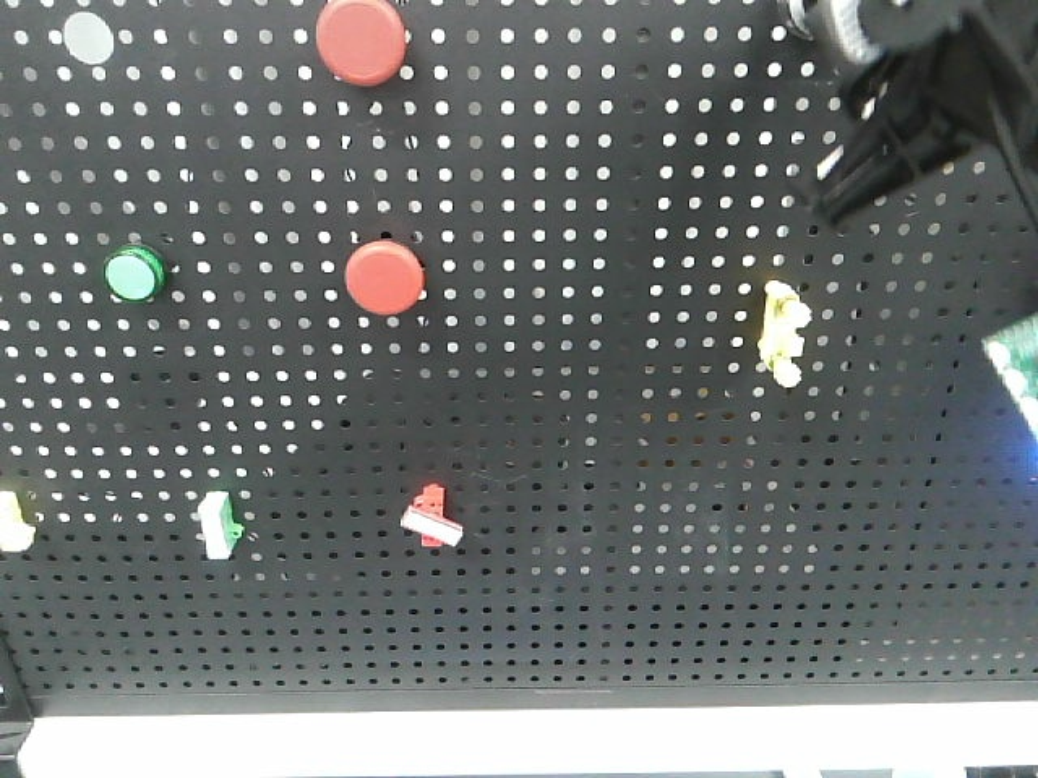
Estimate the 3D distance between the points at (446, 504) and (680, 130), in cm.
24.8
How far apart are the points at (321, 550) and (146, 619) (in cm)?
13.5
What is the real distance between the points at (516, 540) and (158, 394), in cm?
22.7
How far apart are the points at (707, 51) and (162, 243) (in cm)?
28.8
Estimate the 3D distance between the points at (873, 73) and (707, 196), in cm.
12.3
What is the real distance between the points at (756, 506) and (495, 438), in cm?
16.8
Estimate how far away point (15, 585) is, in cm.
51.0
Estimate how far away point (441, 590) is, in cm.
51.5
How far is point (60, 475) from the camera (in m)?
0.472
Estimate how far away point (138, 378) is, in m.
0.446
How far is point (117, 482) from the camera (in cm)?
47.4
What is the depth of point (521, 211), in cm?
40.7
